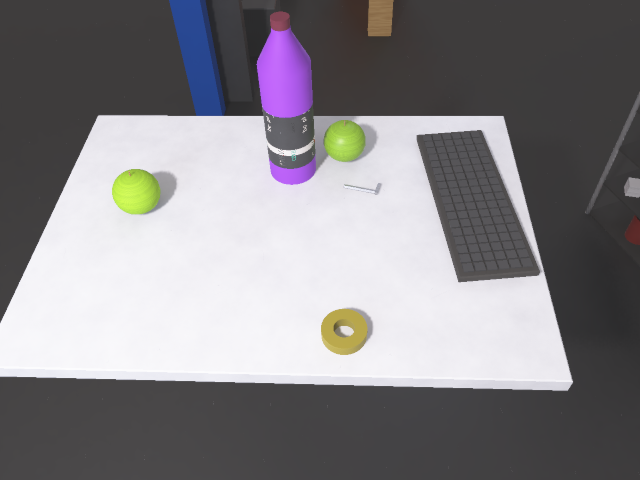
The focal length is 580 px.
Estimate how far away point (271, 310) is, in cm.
91.1
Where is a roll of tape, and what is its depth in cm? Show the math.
Position in the image: (344, 342)
Edge pixels: (321, 332), (366, 332)
Apparent span = 366 - 321 = 45 px
Physical span: about 6.6 cm
Depth = focal length * physical span / apparent span = 580 * 6.6 / 45 = 85.1 cm
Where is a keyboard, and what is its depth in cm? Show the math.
Position in the image: (475, 208)
Edge pixels: (439, 216), (508, 196)
Apparent span = sqrt((508 - 439)^2 + (216 - 196)^2) = 72 px
Physical span: about 13.3 cm
Depth = focal length * physical span / apparent span = 580 * 13.3 / 72 = 107.1 cm
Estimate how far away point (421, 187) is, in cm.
107.8
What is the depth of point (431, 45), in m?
2.782
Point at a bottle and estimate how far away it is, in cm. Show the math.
Position in the image: (287, 104)
Edge pixels: (261, 100), (312, 96)
Apparent span = sqrt((312 - 261)^2 + (100 - 96)^2) = 51 px
Physical span: about 8.5 cm
Depth = focal length * physical span / apparent span = 580 * 8.5 / 51 = 96.7 cm
